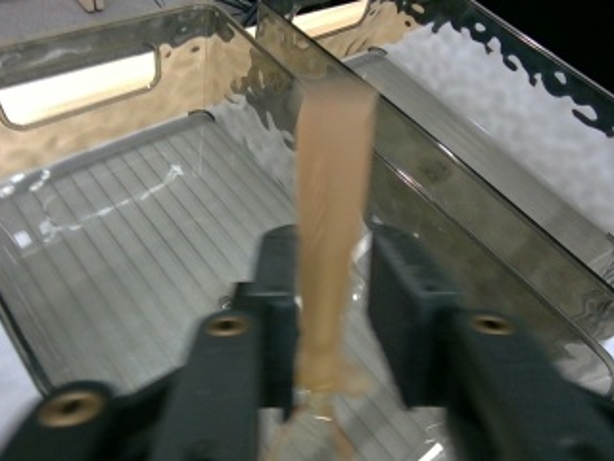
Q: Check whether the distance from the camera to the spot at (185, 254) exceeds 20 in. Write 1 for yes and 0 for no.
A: 0
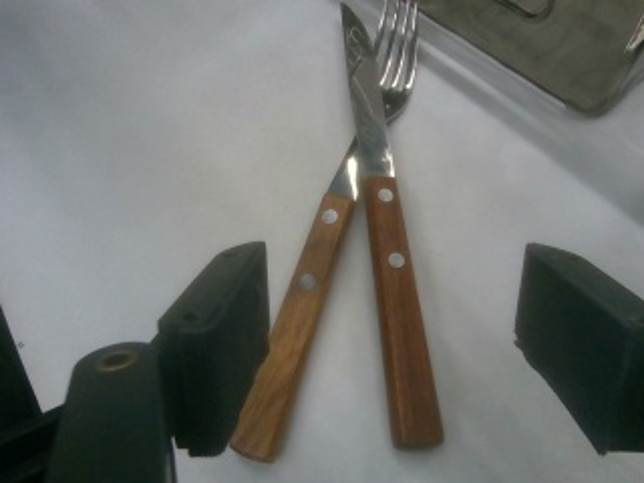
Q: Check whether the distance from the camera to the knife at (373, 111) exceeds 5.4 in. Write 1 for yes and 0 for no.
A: 1
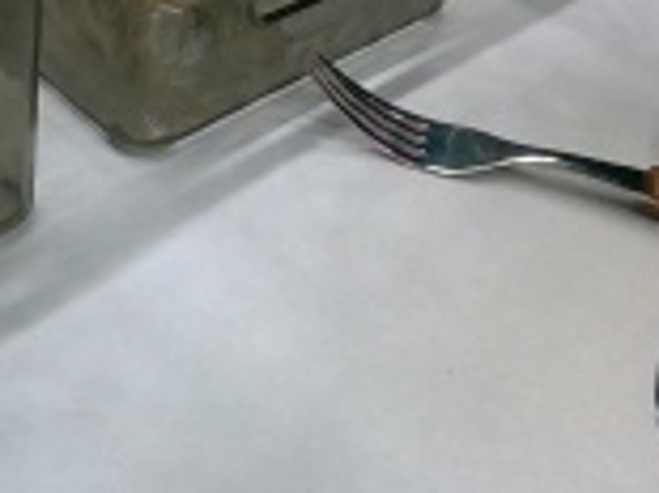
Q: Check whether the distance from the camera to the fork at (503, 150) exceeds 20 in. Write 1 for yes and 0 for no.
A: 0
